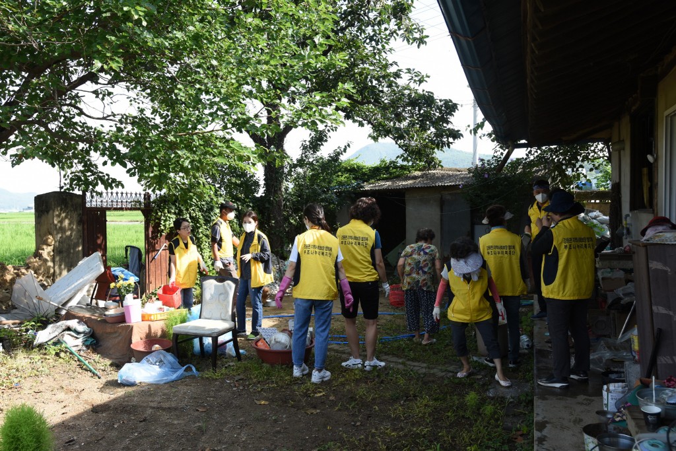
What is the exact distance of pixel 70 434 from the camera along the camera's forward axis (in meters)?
4.39

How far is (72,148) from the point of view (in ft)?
24.4

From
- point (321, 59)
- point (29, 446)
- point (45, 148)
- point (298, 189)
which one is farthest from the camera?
point (298, 189)

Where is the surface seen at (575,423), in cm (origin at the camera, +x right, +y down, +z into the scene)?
(174, 145, 371)

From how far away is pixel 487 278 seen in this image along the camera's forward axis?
5184mm

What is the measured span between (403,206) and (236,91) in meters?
8.97

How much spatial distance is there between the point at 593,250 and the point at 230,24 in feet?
24.0

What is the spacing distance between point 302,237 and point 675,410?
3691 mm

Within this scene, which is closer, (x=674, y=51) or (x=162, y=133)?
(x=674, y=51)

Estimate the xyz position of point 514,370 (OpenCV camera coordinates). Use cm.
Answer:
(195, 160, 563)

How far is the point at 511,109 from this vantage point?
622cm

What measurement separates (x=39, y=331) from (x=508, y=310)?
5.99m

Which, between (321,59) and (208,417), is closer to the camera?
(208,417)

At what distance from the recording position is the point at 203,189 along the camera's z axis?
888cm

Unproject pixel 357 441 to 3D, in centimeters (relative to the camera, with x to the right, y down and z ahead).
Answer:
(16, 176, 415)

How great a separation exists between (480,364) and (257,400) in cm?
258

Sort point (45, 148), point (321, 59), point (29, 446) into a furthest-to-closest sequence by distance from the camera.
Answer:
point (321, 59) > point (45, 148) > point (29, 446)

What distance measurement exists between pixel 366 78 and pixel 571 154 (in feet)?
18.8

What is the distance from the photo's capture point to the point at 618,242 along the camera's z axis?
785cm

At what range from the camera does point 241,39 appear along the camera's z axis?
27.7ft

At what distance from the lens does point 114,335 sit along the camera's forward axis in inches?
259

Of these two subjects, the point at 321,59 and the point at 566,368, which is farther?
the point at 321,59

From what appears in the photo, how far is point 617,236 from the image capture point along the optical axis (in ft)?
25.5
